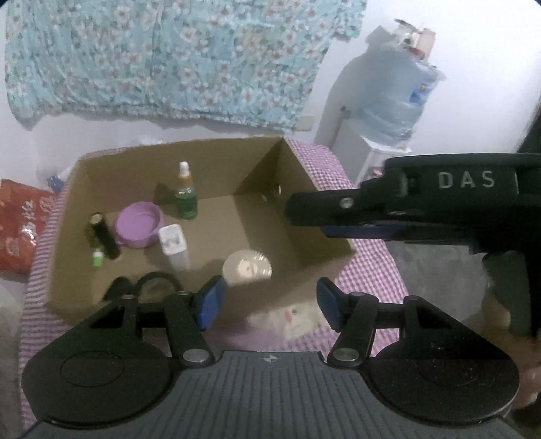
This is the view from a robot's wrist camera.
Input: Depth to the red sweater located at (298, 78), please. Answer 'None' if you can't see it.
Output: None
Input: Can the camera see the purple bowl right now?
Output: Yes
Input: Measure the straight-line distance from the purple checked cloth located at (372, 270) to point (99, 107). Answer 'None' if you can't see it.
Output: 100.5 cm
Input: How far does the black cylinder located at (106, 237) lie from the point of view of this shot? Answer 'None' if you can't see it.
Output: 27.1 cm
